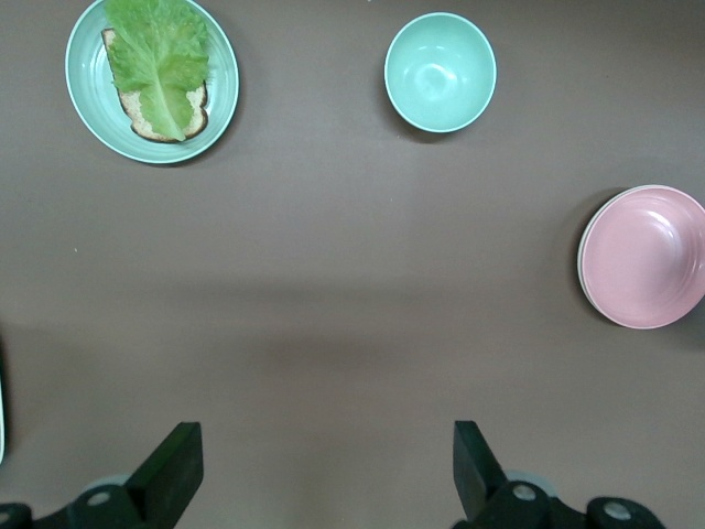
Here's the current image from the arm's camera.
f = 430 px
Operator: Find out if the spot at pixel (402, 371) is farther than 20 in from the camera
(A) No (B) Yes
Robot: (B)
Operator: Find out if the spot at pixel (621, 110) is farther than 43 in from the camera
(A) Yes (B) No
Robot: (B)
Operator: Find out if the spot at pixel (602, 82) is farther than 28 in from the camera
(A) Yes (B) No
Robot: (B)
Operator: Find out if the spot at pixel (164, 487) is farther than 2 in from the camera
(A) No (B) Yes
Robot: (B)
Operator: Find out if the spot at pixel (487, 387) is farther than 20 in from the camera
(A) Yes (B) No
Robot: (A)
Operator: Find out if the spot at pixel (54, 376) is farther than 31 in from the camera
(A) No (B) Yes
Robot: (A)
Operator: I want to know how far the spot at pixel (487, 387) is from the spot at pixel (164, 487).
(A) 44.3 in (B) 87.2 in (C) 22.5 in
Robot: (C)
